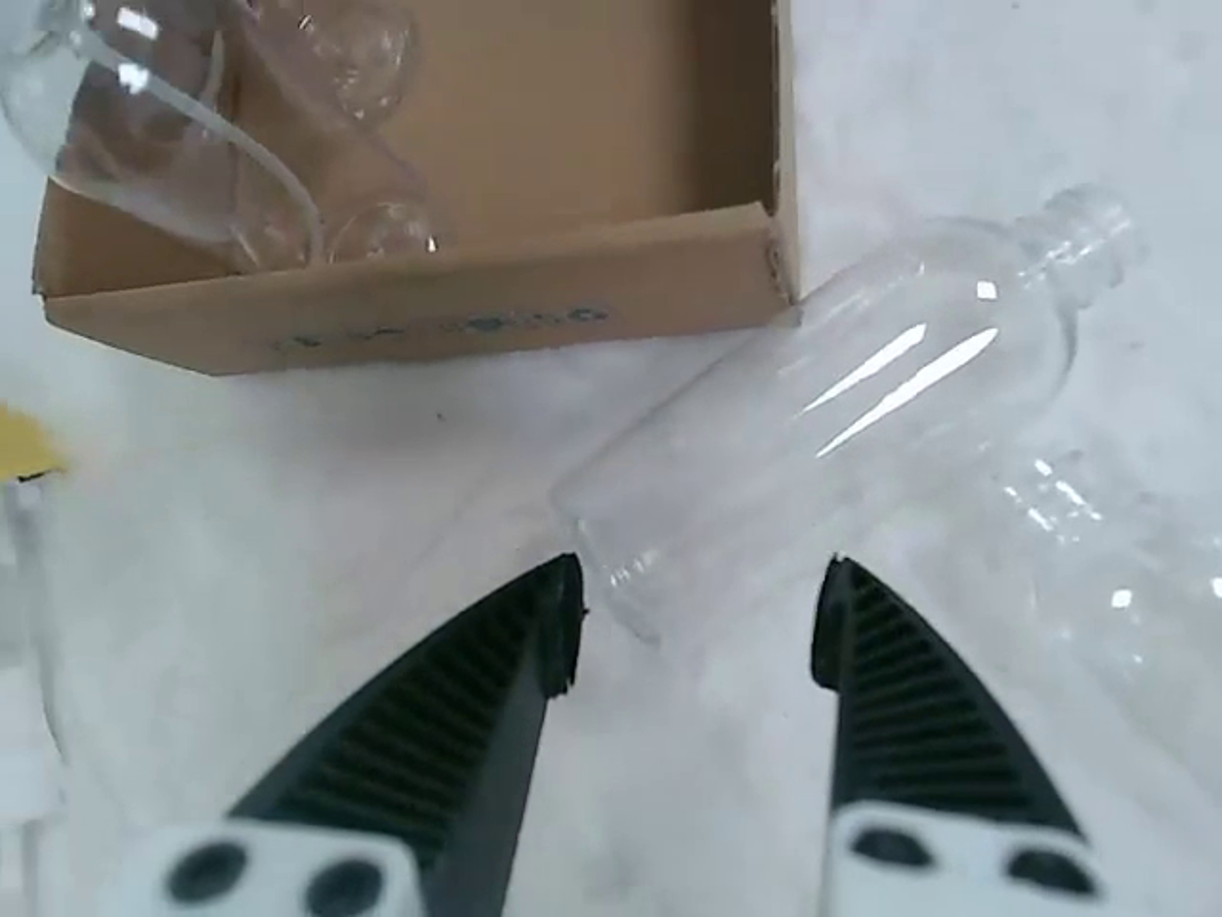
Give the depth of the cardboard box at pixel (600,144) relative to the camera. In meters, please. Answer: 0.213 m
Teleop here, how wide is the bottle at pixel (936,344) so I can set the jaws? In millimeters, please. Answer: 45 mm
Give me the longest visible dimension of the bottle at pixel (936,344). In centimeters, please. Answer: 13.5 cm
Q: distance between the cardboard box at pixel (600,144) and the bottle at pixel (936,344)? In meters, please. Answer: 0.093 m
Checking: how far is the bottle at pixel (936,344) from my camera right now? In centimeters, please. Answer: 18.2 cm
